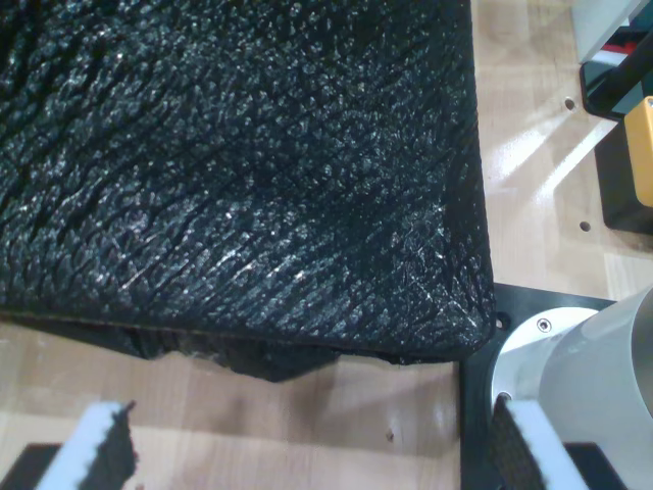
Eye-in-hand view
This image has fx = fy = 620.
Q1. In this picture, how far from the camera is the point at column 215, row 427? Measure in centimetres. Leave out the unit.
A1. 33

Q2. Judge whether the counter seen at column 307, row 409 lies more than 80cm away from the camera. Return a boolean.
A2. False

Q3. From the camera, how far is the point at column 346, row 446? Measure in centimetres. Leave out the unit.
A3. 33

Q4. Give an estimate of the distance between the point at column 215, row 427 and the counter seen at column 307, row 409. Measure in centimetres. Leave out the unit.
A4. 5

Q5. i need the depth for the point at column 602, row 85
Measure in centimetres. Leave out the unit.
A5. 44

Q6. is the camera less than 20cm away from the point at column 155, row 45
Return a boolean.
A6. False

